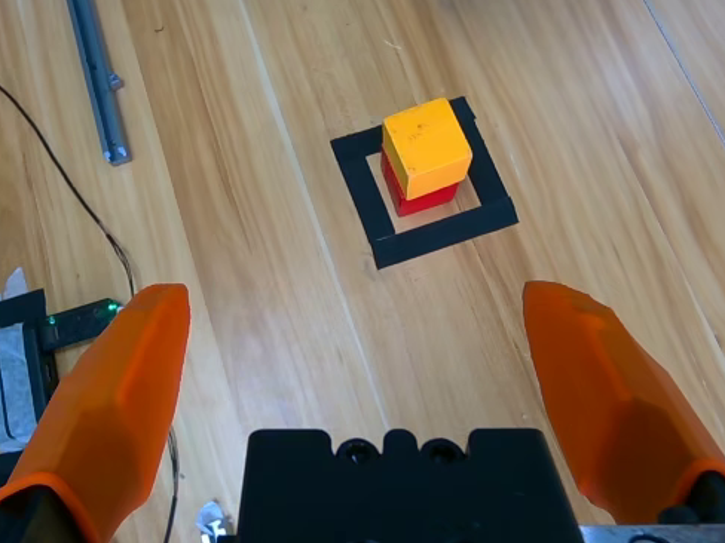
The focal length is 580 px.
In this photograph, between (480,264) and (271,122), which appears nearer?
(480,264)

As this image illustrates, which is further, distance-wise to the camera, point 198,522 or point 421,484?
point 198,522

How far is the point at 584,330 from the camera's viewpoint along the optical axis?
11.9cm

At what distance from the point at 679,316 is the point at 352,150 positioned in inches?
9.65

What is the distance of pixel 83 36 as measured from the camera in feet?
1.413

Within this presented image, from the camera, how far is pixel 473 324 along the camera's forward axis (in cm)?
38.9

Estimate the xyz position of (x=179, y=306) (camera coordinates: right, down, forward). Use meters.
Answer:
(-0.041, 0.008, 0.129)

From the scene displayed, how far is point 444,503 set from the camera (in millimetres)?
73

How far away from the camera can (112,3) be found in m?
0.453

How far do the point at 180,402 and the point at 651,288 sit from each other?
0.321 metres

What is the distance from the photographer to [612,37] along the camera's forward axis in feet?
1.423

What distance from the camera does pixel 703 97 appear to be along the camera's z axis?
0.421 meters

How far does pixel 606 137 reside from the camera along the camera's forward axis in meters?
0.416

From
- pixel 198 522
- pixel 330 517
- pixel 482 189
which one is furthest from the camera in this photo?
pixel 482 189

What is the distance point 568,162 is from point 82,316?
1.152ft

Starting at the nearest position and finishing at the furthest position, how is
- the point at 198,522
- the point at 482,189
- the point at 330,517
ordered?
1. the point at 330,517
2. the point at 198,522
3. the point at 482,189

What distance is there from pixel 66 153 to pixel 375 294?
0.837ft

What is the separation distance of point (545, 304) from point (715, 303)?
315 millimetres

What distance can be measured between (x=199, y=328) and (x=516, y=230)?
22.6 centimetres

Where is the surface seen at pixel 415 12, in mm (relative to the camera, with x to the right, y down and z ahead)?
(40, -197, 444)

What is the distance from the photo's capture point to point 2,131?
0.430 m

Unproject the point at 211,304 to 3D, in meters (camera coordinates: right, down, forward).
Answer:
(-0.104, 0.023, 0.396)

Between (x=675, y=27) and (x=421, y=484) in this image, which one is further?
(x=675, y=27)
